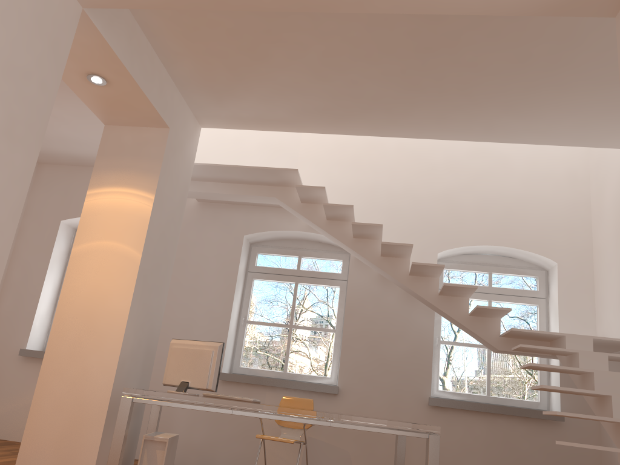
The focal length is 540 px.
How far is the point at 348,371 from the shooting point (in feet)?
19.2

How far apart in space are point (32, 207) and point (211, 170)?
2850 millimetres

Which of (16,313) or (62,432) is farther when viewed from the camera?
(16,313)

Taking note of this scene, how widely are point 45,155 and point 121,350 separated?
3.75 meters

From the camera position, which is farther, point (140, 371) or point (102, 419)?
point (140, 371)

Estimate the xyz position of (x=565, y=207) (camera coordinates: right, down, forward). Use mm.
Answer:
(2931, -288, 6151)

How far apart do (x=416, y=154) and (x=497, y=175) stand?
98 centimetres

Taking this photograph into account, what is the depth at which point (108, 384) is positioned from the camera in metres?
4.17

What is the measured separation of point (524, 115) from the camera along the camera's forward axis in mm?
4680

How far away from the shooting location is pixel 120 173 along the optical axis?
4.75 metres

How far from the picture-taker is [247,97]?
4.93 metres

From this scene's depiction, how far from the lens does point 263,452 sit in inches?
224

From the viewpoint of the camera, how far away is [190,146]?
5.35 metres

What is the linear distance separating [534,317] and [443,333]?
134cm

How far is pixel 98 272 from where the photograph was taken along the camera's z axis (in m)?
4.47

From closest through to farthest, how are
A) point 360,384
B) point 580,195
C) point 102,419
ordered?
1. point 102,419
2. point 360,384
3. point 580,195

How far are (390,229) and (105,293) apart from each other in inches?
129

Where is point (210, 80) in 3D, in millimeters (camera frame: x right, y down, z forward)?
(-881, -1341, 4748)

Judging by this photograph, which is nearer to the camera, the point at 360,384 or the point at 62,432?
the point at 62,432

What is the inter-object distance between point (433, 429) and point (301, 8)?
9.58 ft

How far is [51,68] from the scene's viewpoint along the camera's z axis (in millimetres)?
3140

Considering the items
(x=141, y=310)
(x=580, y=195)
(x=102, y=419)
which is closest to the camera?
(x=102, y=419)

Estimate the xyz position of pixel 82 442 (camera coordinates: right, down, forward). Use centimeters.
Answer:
(-172, 158, 405)
